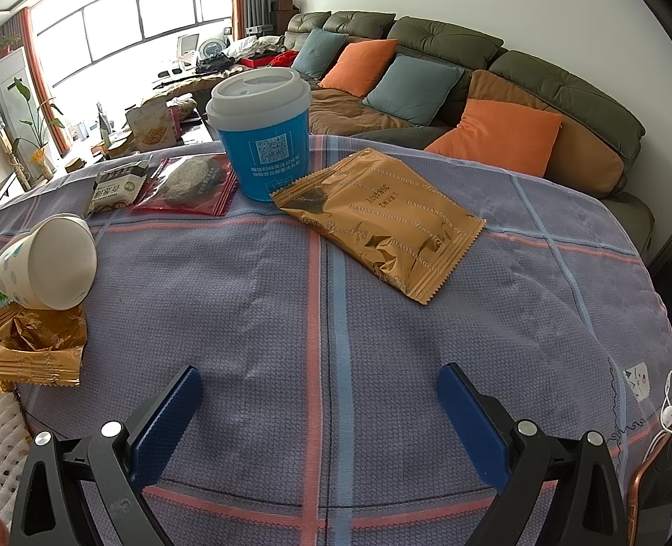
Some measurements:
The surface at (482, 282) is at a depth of 5.7 inches.
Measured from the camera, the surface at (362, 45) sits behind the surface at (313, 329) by 42.4 inches.
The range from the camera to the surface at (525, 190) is 8.3 inches.
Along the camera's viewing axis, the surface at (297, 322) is 5.0 inches out.
